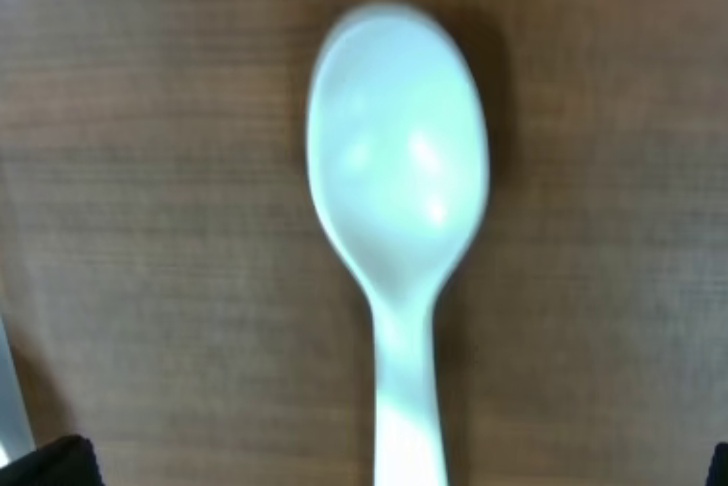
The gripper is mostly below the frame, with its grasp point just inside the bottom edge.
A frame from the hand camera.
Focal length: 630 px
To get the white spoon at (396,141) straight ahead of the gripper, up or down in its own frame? up
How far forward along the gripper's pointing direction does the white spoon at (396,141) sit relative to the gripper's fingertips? 3.5 cm
